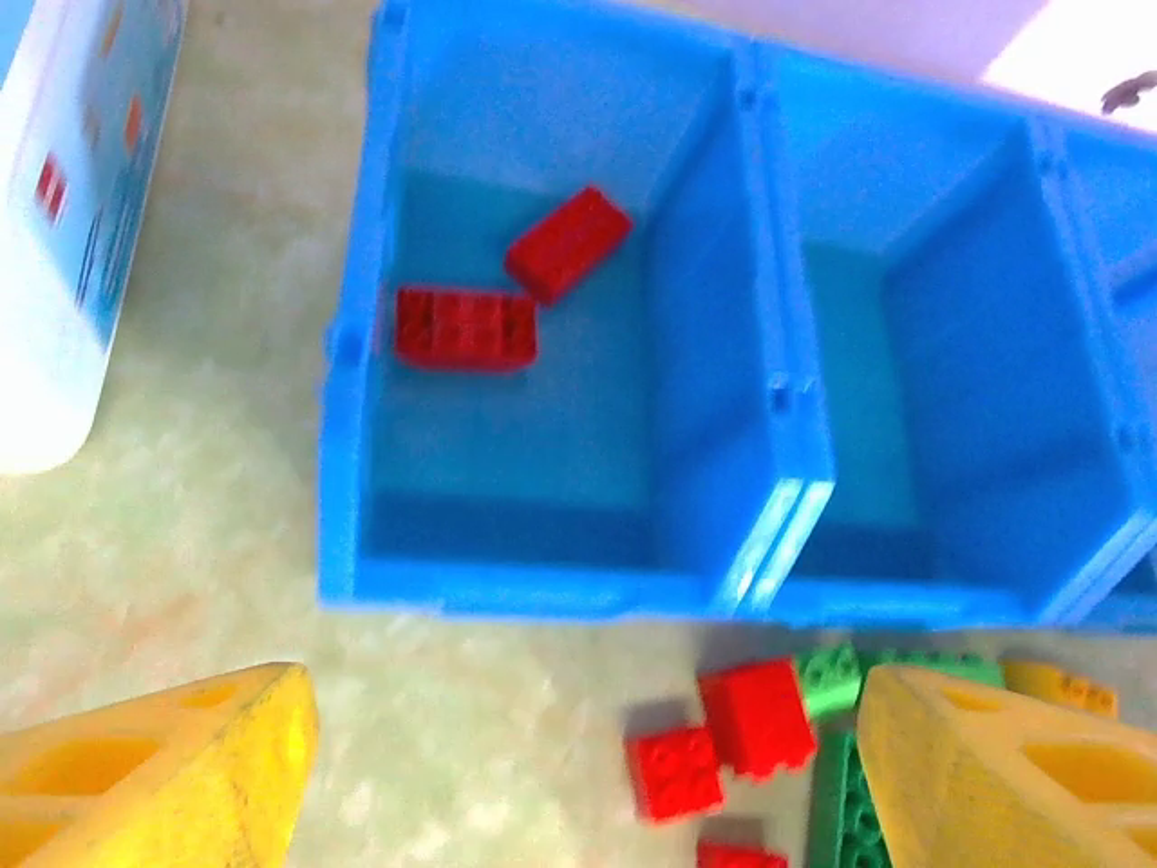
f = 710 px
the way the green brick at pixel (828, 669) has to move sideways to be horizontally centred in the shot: left.
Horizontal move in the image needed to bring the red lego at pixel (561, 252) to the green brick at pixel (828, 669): right.
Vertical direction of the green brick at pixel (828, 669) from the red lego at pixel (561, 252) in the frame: down
